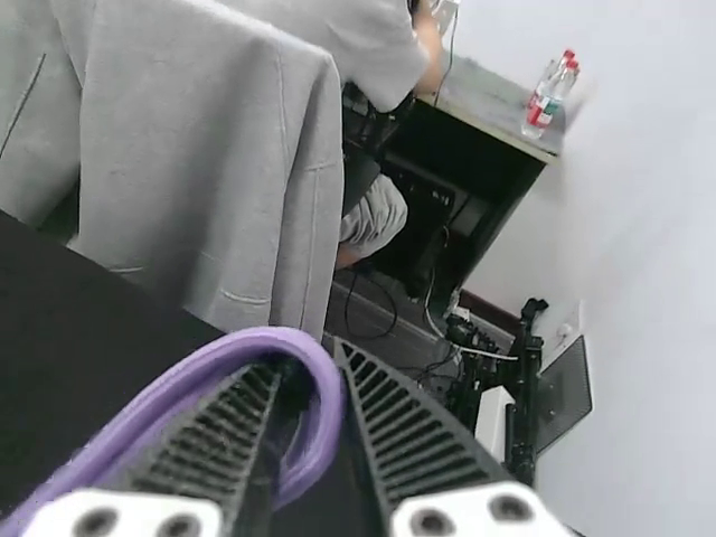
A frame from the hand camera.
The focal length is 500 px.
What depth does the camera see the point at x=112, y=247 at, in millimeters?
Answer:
693 mm
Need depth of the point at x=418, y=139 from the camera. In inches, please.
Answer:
67.7 in
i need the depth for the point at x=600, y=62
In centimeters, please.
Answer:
152.5 cm
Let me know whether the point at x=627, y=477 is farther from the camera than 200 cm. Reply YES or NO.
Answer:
NO
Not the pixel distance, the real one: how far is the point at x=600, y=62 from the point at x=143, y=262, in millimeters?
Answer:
1441 mm
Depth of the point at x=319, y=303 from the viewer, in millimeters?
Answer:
762 mm
